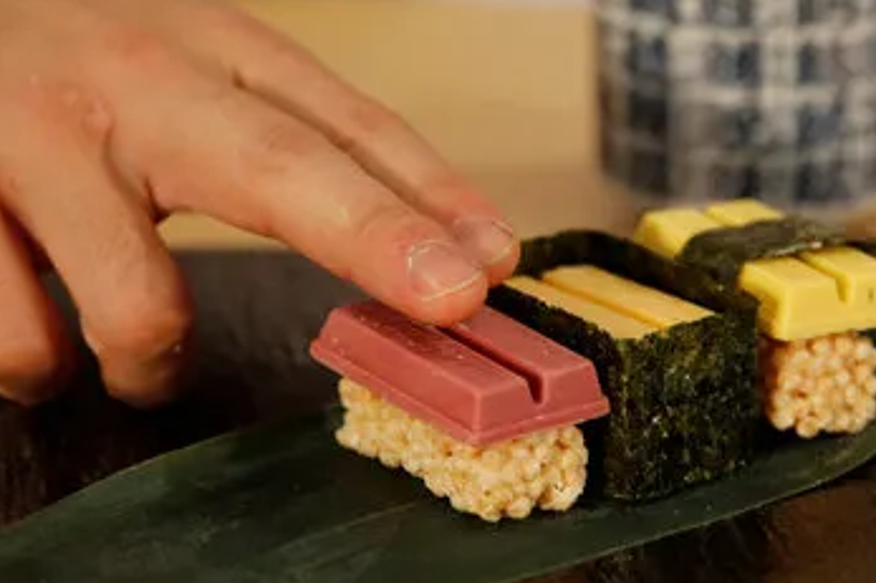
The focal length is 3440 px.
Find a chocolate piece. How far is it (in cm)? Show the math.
Position in the image: (463, 372)
Edge pixels: (316, 339), (609, 407)
Apparent span = √((609 − 316)² + (407 − 339)²) = 301 px
Actual span ≈ 5.3 cm
Depth = focal length × actual span / apparent span = 3440 × 5.3 / 301 = 60.6 cm
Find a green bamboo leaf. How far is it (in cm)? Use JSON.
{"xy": [364, 516], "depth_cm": 61.1}
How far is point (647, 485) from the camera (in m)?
0.617
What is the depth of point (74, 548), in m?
0.598
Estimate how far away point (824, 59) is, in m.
0.762
